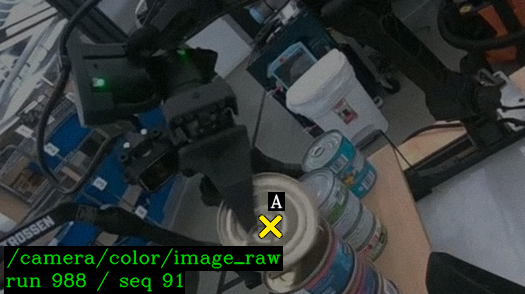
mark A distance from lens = 329 mm.
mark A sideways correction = Left: 21 mm.
